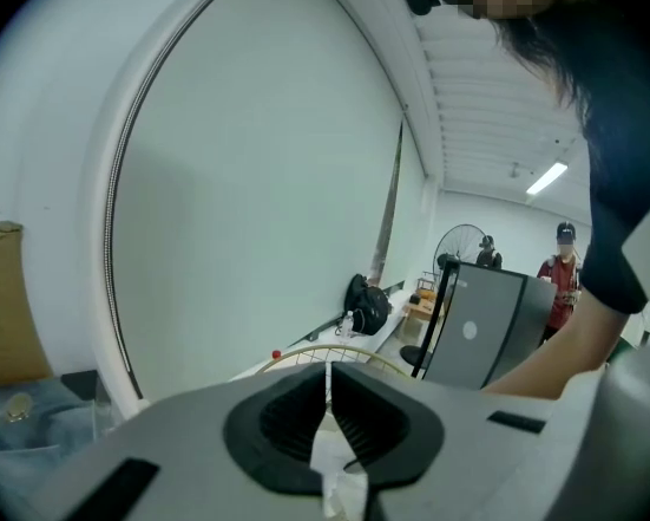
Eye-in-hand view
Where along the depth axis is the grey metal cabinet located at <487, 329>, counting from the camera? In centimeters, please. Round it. 53 cm
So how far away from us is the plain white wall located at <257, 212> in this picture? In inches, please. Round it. 22 in
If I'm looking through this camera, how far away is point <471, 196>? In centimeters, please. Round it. 300 cm
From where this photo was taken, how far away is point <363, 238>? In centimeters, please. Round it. 130 cm
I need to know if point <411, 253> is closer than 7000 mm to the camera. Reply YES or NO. YES
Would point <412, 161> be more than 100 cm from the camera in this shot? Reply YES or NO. YES
